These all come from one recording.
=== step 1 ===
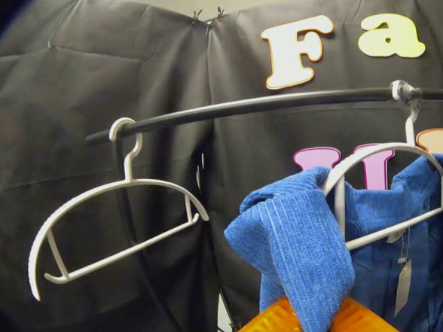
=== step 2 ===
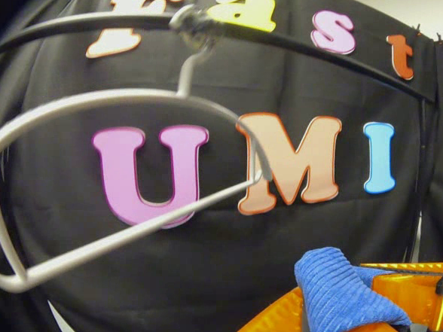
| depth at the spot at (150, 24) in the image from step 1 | 0.767 meters |
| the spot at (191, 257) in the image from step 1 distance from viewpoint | 0.775 meters |
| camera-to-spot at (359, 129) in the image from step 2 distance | 0.667 meters |
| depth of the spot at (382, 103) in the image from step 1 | 0.564 meters |
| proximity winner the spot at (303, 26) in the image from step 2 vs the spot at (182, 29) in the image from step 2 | the spot at (182, 29) in the image from step 2 |
